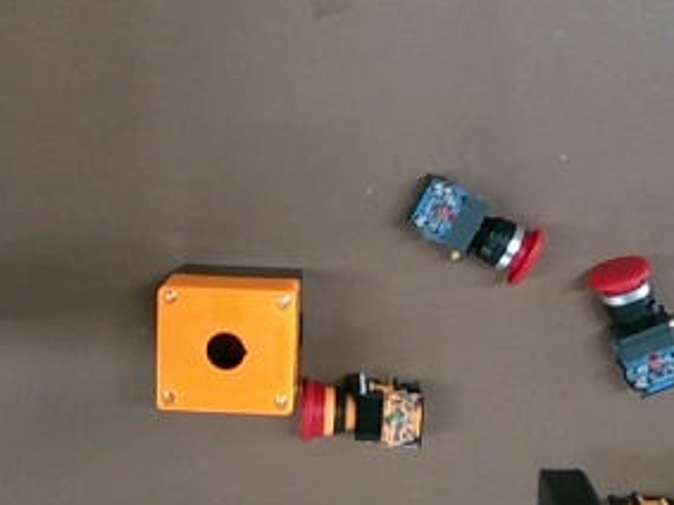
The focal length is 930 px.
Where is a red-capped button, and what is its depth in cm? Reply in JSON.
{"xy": [620, 277], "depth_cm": 54.2}
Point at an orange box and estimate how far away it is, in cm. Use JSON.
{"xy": [229, 327], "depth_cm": 51.7}
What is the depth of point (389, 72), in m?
0.560
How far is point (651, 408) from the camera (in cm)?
57.3
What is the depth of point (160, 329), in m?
0.518
